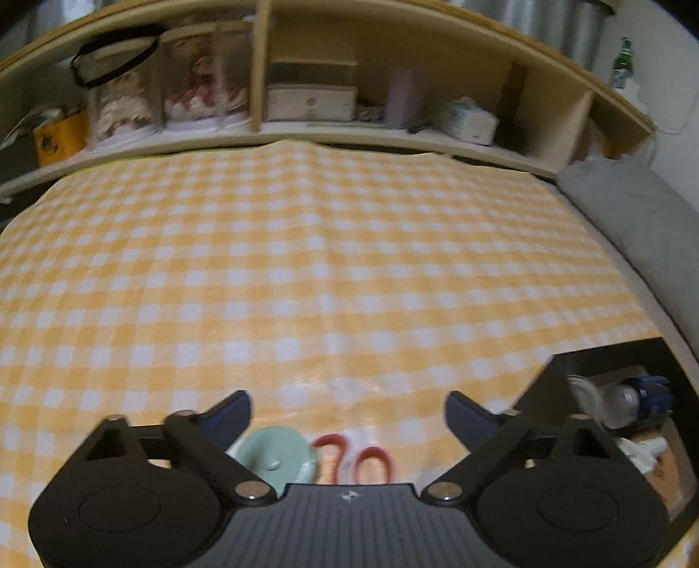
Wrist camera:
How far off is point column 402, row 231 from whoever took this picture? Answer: 366 millimeters
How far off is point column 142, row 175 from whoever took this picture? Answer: 374 millimeters
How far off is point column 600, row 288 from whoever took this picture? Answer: 367 millimeters
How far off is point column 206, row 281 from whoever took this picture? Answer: 270 millimeters
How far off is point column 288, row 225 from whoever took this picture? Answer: 336 millimeters
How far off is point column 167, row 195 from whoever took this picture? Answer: 346 millimeters
